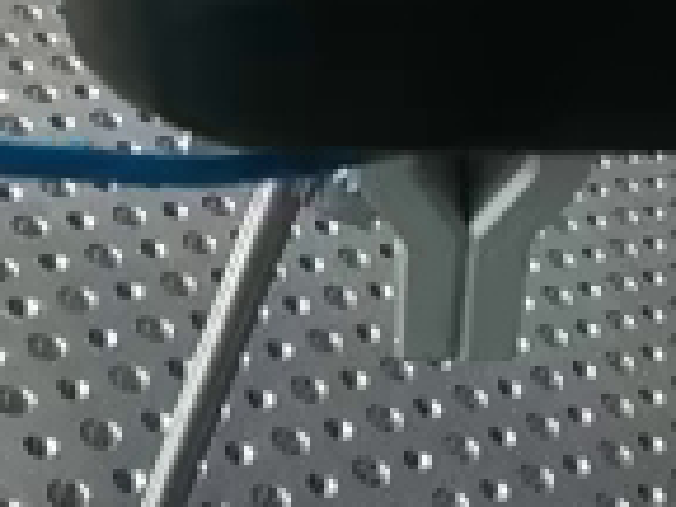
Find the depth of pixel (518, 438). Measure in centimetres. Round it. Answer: roughly 36cm
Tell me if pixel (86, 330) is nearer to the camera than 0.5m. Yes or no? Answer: yes
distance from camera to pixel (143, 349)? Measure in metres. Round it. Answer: roughly 0.34m
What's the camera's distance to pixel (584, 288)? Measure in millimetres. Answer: roughly 425mm
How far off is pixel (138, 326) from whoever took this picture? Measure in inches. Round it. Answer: roughly 14in
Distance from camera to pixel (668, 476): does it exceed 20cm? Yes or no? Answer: yes
